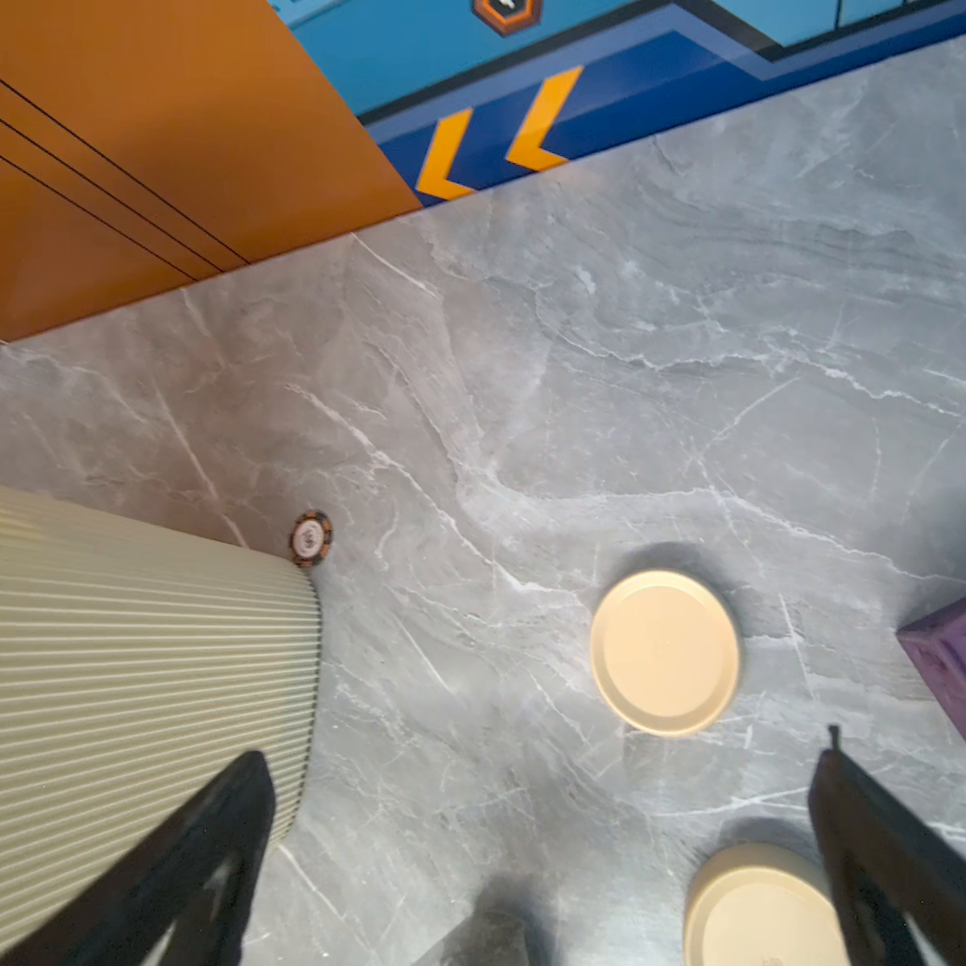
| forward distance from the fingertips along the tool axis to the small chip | 28.6 cm |
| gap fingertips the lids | 21.1 cm |
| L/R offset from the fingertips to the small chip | Left 17.9 cm |
